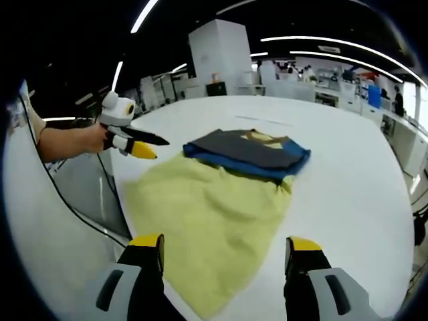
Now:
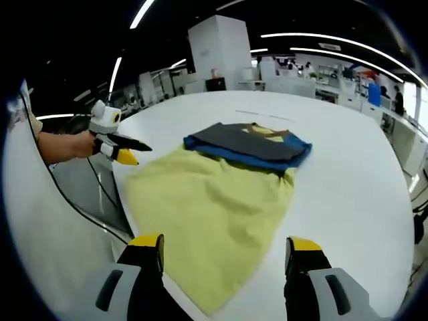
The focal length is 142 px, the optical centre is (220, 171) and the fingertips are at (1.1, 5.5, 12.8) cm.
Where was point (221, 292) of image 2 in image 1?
[218, 297]
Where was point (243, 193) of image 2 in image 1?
[241, 201]
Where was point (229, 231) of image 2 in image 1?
[225, 238]
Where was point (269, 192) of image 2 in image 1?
[267, 201]
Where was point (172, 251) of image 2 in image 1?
[171, 255]
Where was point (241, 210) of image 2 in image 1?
[238, 218]
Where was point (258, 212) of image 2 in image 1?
[255, 220]
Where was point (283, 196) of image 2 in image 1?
[280, 204]
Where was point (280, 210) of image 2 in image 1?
[277, 218]
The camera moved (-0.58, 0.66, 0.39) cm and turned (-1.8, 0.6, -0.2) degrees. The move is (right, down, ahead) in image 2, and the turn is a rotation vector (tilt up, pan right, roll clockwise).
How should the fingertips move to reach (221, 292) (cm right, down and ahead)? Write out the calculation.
Match in image 1: (218, 297)
Lens distortion: too large to triangulate
Depth ≈ 11.3 cm
Right of the camera ≈ 0.1 cm
Down from the camera ≈ 13.2 cm
From the fingertips = (right, down, depth) − fingertips = (0.1, 13.2, 11.3) − (1.1, 5.5, 12.8) = (-1.0, 7.7, -1.5) cm
If I closed now, would that point be between the fingertips? no
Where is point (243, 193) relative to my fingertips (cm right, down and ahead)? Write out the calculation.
Match in image 1: (241, 201)
Lens distortion: small
With the camera's turn undone = (241, 201) rotated by (1.8, -0.6, 0.2) degrees = (239, 196)
Parallax in x = 239 − 243 = -4 px, too small to triangulate
Depth ≈ 21.4 cm
Right of the camera ≈ 3.5 cm
Down from the camera ≈ 3.5 cm
From the fingertips = (right, down, depth) − fingertips = (3.5, 3.5, 21.4) − (1.1, 5.5, 12.8) = (2.4, -2.0, 8.6) cm
If I closed now, would that point be between the fingertips? no
